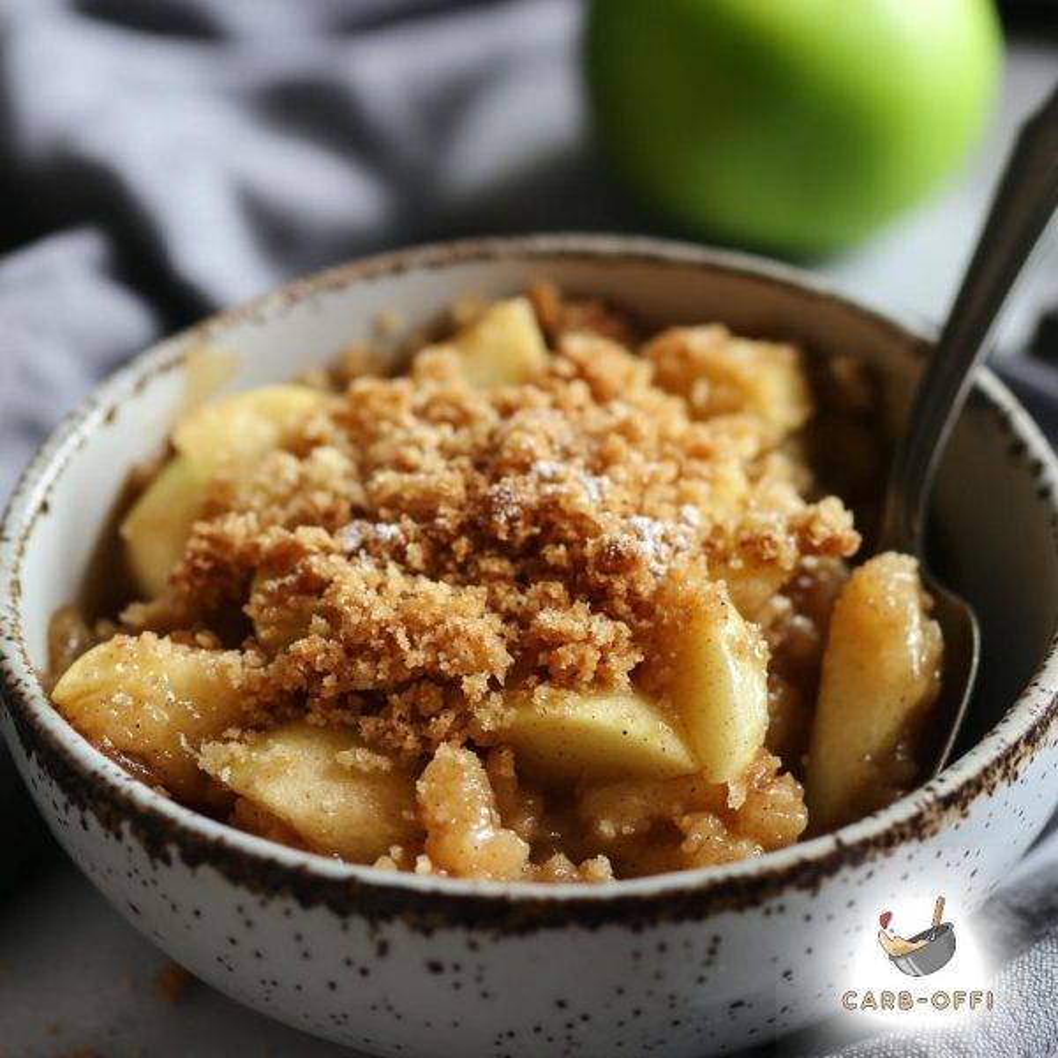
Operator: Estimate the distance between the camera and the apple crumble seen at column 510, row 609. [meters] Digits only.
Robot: 0.319
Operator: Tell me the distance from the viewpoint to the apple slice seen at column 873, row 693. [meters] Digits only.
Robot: 0.325
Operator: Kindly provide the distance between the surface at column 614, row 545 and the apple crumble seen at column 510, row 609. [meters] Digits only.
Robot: 0.017
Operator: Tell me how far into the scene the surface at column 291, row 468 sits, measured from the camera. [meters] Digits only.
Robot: 0.352
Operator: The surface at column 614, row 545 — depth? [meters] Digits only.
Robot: 0.319
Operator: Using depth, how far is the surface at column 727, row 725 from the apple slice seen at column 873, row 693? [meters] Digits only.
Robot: 0.028
